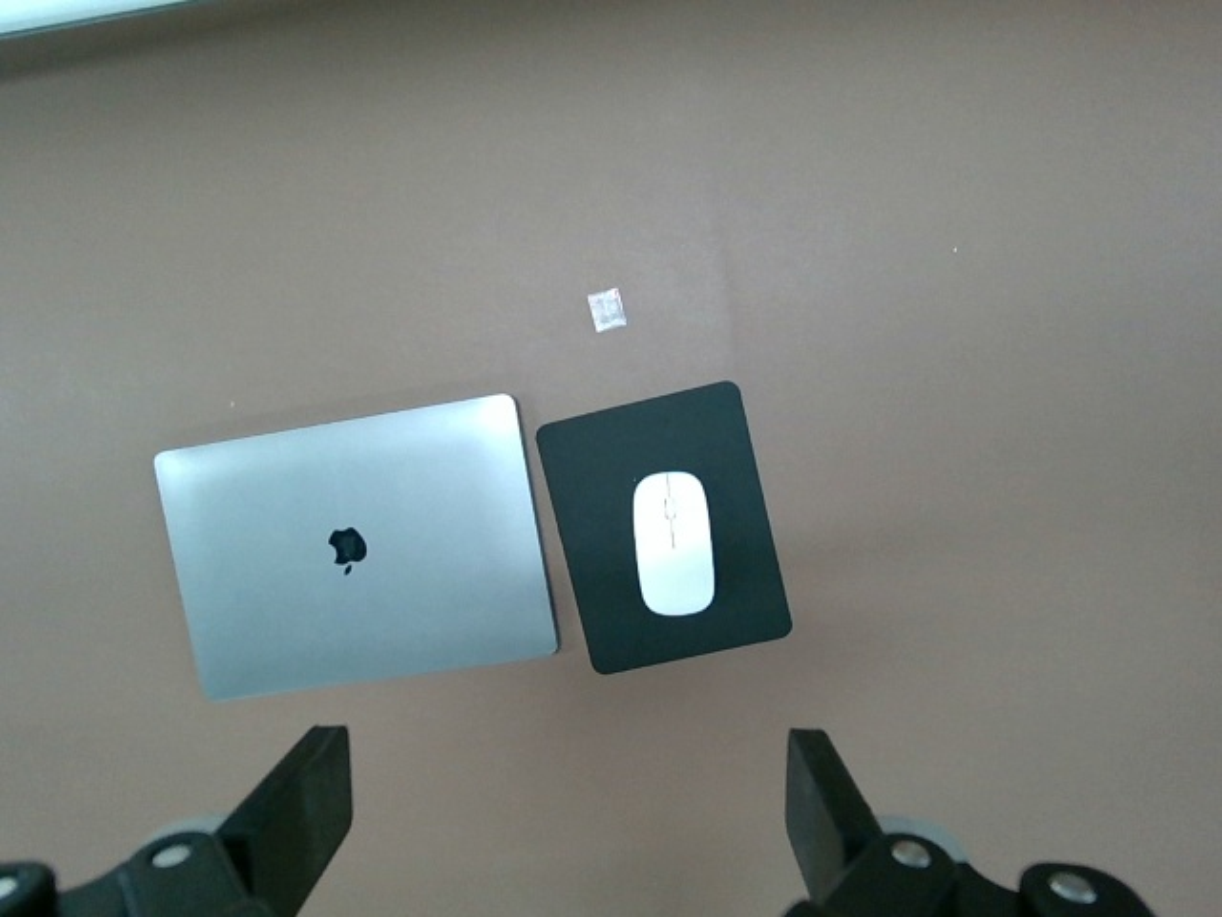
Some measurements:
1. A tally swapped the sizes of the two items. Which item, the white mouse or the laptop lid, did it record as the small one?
the laptop lid
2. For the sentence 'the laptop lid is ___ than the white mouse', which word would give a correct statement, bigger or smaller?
bigger
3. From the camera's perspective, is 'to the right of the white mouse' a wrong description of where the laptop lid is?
yes
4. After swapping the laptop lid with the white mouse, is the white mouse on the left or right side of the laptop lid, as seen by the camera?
left
